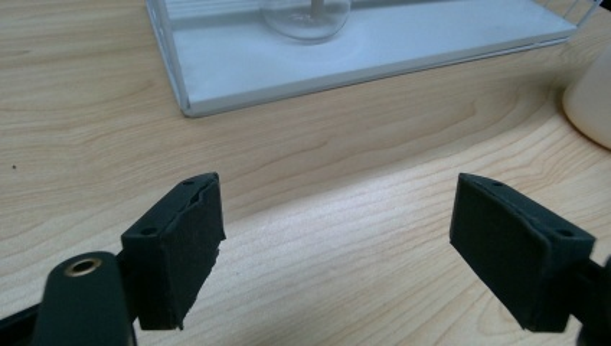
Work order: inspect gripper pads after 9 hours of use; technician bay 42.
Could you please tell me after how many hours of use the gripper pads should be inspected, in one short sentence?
The gripper pads should be inspected after 9 hours of use.

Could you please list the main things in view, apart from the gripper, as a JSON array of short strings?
["wood-grain tabletop", "white tray or rack with wire sides", "clear round base with a stem", "cream rounded object at the right edge"]

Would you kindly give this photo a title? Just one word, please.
Tabletop

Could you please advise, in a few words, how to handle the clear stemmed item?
Gently, by its stem, keeping it upright.

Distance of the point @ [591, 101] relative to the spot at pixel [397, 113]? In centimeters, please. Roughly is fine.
about 15 cm

